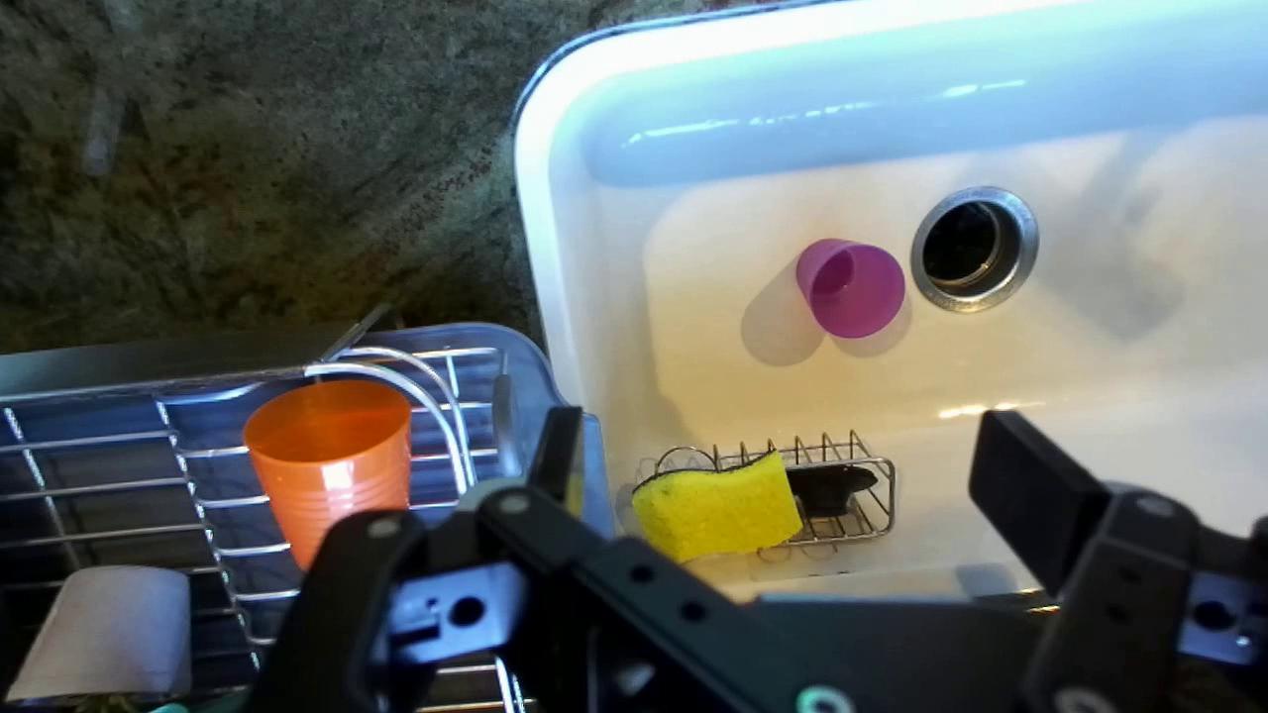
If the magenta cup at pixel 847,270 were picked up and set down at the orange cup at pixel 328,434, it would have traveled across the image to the left.
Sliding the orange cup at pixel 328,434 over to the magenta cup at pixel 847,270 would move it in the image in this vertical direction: up.
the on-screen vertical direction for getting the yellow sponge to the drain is up
